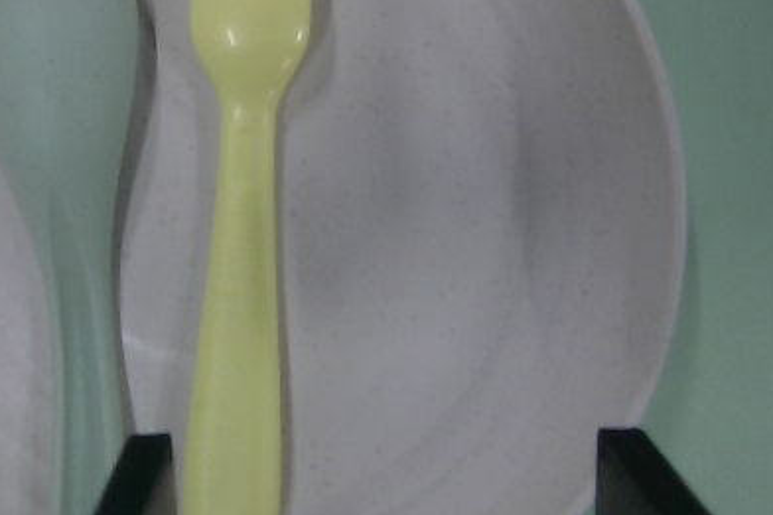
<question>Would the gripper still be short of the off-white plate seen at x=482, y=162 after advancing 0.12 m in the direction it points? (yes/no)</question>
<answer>no</answer>
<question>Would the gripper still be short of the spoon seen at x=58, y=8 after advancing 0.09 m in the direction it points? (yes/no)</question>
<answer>no</answer>
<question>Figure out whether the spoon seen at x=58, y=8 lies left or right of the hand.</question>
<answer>Left!</answer>
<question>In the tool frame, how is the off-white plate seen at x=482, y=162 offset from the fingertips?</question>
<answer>The gripper should go 27 mm right, 47 mm up and 58 mm forward.</answer>
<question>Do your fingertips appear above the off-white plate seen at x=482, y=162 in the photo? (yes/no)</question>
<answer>No.</answer>
